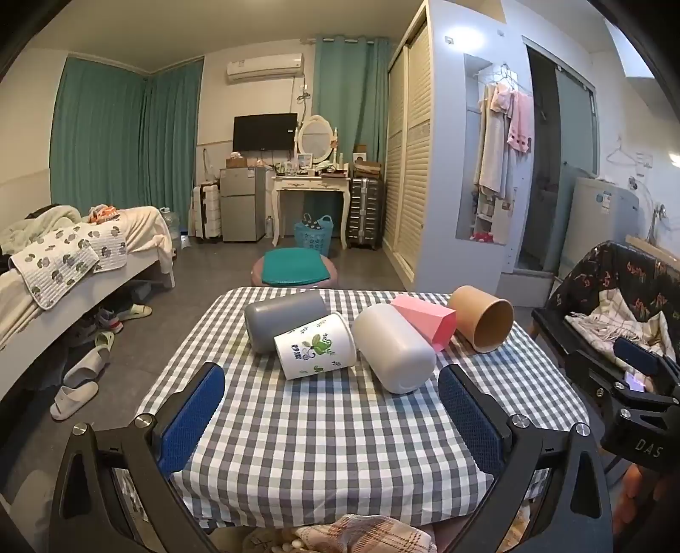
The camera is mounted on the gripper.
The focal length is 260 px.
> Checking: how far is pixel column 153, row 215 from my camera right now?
4.2 feet.
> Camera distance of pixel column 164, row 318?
4.2 feet.
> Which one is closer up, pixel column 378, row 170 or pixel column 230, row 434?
Pixel column 230, row 434.
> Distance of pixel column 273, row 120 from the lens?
7.7 feet.
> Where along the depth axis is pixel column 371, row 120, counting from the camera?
7.7 feet.
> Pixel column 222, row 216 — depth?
8.2 feet.
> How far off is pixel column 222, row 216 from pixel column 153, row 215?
4.2 feet.
